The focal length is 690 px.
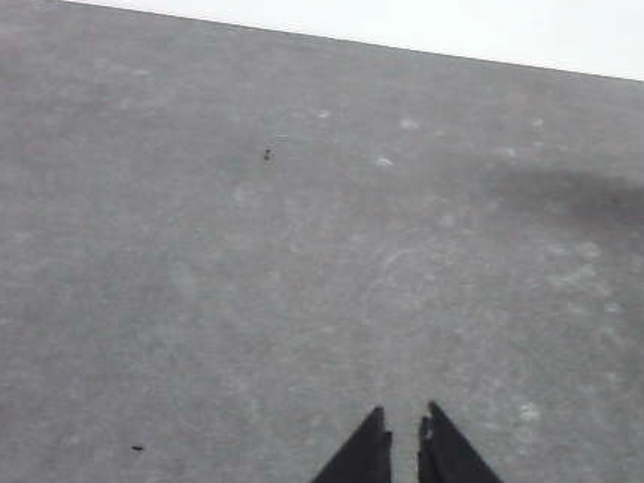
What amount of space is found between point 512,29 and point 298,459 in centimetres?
56.2

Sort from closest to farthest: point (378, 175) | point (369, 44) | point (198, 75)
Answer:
1. point (378, 175)
2. point (198, 75)
3. point (369, 44)

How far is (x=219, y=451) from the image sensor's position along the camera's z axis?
0.256m

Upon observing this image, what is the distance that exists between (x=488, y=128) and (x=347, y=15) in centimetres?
23.0

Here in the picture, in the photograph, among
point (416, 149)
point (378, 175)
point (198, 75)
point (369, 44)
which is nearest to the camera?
point (378, 175)

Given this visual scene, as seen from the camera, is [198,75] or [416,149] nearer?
[416,149]

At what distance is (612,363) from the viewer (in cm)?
31.1

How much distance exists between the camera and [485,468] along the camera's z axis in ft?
0.321

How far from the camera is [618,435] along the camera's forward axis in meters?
0.272

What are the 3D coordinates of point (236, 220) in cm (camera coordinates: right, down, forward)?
(-4.7, -1.1, 39.4)

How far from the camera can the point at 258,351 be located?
0.303 m

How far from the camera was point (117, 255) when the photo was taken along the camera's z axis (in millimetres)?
357

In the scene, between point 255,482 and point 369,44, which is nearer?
point 255,482

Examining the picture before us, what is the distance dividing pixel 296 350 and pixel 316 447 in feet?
0.182

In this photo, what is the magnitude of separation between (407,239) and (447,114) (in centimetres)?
20.6

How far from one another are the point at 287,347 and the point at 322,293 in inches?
1.69

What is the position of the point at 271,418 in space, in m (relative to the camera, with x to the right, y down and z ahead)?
(-0.020, 0.069, 0.270)

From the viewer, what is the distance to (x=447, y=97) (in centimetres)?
59.8

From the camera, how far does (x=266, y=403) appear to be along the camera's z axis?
27.8 cm

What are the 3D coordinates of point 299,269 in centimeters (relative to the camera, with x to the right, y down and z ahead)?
(-1.1, 1.5, 35.8)

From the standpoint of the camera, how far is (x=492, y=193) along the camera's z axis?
449mm

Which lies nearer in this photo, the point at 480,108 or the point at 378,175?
the point at 378,175

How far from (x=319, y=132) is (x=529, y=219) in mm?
169
